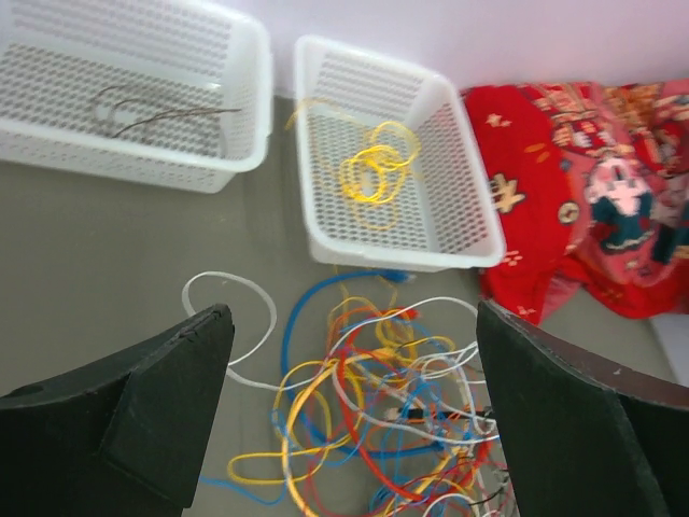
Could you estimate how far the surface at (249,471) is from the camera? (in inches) ~16.0 inches.
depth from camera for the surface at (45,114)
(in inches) ~19.3 inches.
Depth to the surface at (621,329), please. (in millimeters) ~716 millimeters.
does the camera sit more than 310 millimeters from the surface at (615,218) Yes.
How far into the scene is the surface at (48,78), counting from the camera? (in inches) ~20.2 inches.
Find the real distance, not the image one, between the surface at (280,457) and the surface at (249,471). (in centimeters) ~3.3 centimeters.
